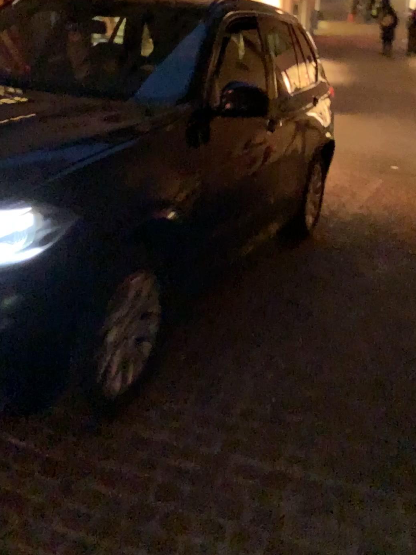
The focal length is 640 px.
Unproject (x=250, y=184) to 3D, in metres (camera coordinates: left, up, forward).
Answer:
(-0.23, 0.51, 3.47)

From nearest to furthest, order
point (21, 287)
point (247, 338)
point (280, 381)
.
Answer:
point (21, 287) < point (280, 381) < point (247, 338)

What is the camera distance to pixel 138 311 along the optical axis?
2572 mm

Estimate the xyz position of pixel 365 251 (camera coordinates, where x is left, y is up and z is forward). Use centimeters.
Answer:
(-115, 19, 466)

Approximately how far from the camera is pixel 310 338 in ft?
10.7

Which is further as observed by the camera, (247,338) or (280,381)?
(247,338)

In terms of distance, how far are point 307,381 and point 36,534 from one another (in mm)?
1333

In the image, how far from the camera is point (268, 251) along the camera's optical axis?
467 centimetres

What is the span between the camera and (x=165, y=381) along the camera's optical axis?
111 inches

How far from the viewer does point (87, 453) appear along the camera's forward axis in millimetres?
2320

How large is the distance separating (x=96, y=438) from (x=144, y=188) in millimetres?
955

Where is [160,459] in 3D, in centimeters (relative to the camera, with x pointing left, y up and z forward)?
(17, -64, 229)

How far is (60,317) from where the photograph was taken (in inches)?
82.6

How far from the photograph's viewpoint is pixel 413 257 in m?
4.53

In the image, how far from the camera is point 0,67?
3327 millimetres

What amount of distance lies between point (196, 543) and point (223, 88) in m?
2.10

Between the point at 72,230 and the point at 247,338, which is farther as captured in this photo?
the point at 247,338

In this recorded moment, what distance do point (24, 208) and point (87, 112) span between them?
2.30 ft

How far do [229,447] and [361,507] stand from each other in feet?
1.74

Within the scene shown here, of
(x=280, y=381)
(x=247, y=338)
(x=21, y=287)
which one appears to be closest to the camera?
(x=21, y=287)

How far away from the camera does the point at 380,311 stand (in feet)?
11.8

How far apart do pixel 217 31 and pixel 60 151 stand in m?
1.44
